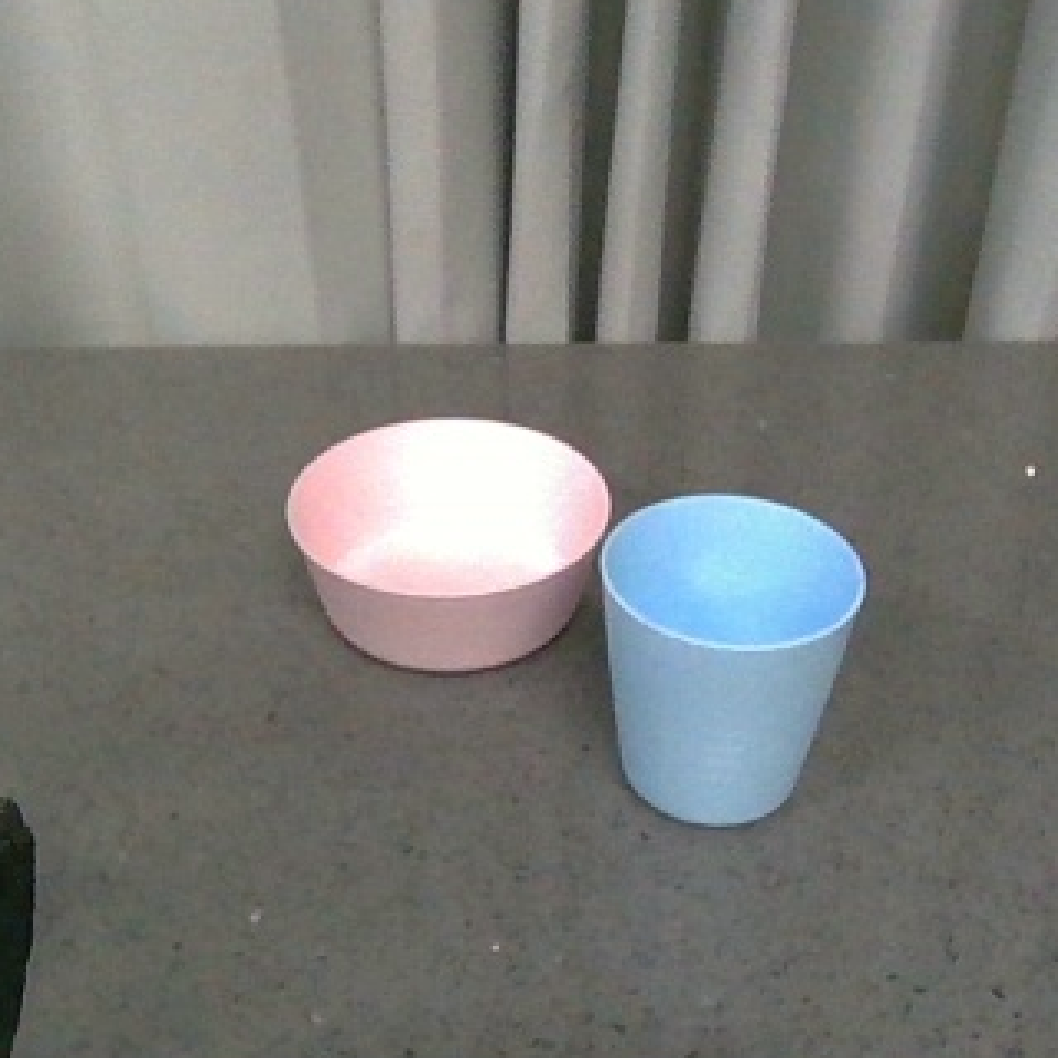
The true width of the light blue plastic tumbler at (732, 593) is 6.6 centimetres.
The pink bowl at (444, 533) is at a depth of 54.1 centimetres.
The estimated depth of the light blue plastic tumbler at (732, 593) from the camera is 42.8 centimetres.
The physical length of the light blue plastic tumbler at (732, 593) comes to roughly 10.3 centimetres.
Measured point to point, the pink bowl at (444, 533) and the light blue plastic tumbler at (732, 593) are 14.8 centimetres apart.
